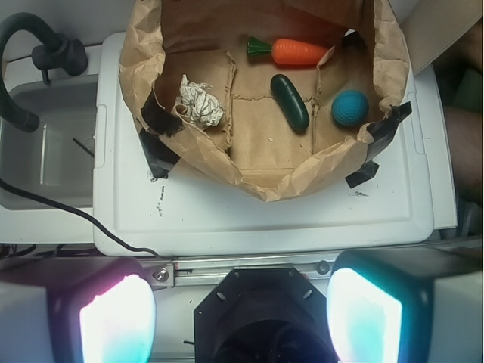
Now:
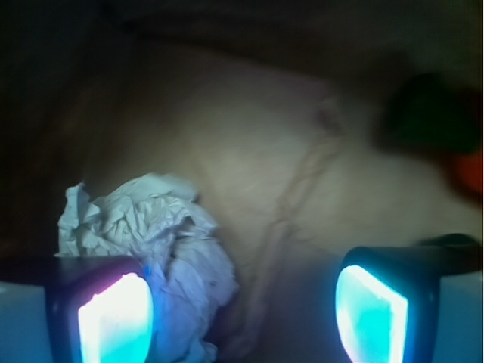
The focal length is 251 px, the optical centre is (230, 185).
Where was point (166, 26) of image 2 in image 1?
[173, 50]
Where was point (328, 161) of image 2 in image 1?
[236, 73]
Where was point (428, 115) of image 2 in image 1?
[253, 47]
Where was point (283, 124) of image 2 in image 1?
[219, 67]
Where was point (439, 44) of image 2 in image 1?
[252, 28]
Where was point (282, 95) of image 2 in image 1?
[215, 59]
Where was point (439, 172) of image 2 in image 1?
[271, 64]
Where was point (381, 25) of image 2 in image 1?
[234, 29]
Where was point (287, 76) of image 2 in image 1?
[215, 53]
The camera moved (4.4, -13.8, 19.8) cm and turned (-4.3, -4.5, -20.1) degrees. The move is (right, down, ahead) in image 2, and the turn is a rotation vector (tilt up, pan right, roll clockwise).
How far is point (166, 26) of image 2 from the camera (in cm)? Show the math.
Match in image 1: (173, 50)
Lens distortion: too large to triangulate
Depth ≈ 9.8 cm
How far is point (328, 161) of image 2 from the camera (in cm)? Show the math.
Match in image 1: (236, 73)
Lens distortion: small
Corrected for the turn = (236, 73) rotated by (4.3, 4.5, 20.1) degrees = (299, 62)
Disparity in y = 62 - 161 = -99 px
Pixels from centre = 62 - 185 = -123 px
Depth = (focal length · move down - pixels from centre · move ahead) / disparity = (251 · (-13.8) - (-123) · 19.8) / (-99) = (-3463.8 - (-2435.4)) / (-99) = -1028.4 / (-99) = 10.4 cm
